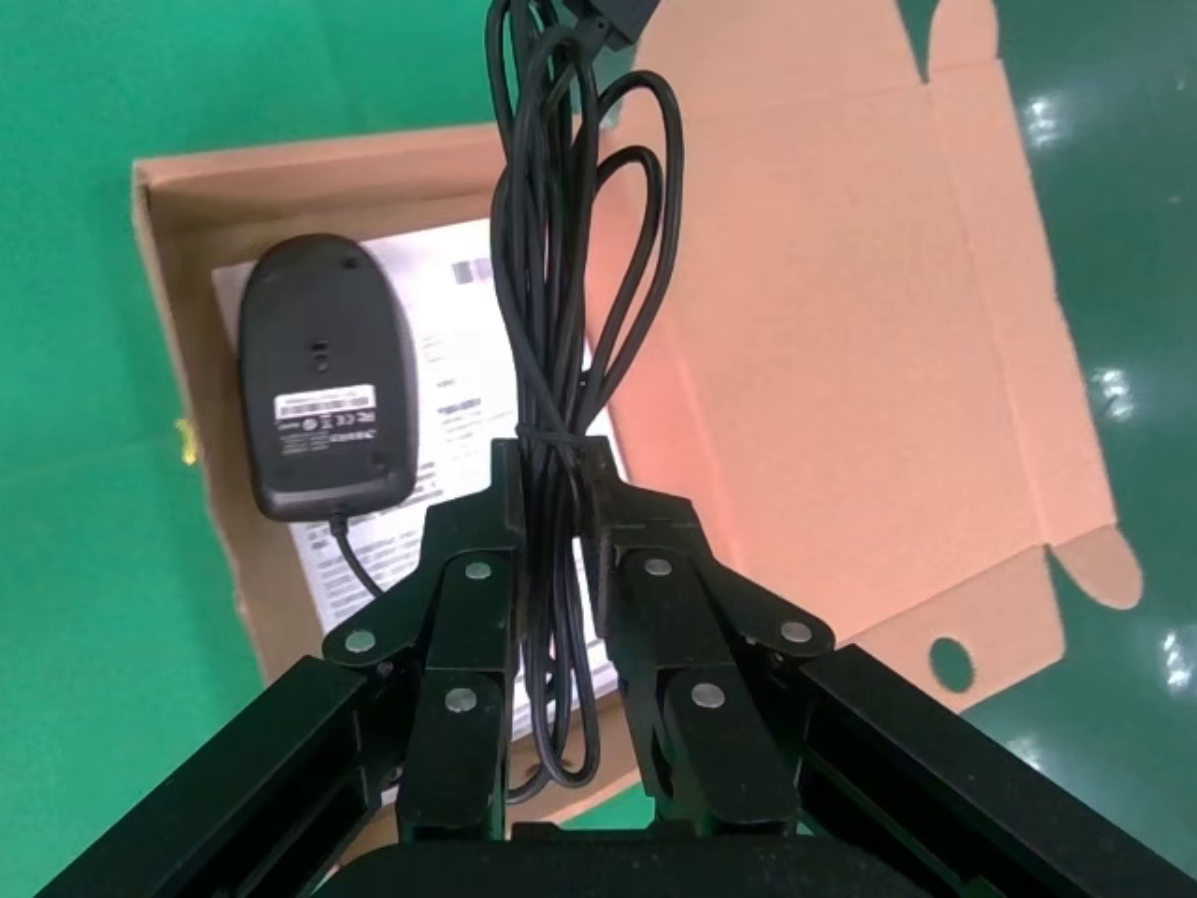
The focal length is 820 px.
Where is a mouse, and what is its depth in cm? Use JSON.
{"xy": [328, 399], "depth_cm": 27.1}
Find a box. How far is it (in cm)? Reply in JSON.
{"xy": [212, 393], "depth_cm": 29.1}
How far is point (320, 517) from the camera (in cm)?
27.9
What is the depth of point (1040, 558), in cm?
39.8
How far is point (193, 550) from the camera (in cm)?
29.0
